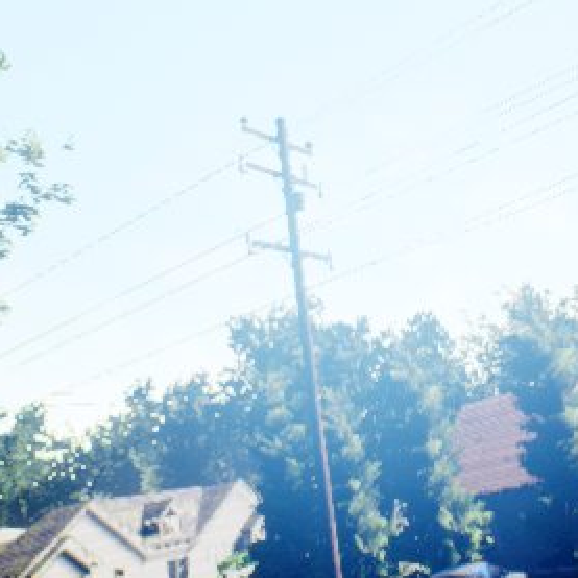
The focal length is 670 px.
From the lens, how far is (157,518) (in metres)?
63.9

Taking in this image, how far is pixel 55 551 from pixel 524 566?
38.3 meters

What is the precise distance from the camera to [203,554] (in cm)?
6607

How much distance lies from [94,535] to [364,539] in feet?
114

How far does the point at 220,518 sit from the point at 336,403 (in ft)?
125

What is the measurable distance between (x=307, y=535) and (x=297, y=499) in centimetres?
173

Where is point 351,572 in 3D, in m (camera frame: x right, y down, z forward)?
(3.03, 11.72, 30.53)

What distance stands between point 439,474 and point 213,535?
141ft

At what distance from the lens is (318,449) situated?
12603 millimetres

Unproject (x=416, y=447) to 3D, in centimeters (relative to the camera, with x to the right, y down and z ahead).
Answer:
(559, 645, 2885)

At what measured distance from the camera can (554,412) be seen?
83.7 ft

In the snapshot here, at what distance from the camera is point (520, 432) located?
31757 millimetres

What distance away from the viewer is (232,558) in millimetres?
56430

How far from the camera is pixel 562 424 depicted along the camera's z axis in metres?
25.3

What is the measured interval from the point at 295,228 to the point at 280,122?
2545 millimetres

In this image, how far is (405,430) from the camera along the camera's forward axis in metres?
29.4

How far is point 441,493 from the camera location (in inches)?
1136

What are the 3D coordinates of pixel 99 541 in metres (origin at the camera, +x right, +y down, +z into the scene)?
(-14.08, 19.20, 60.07)
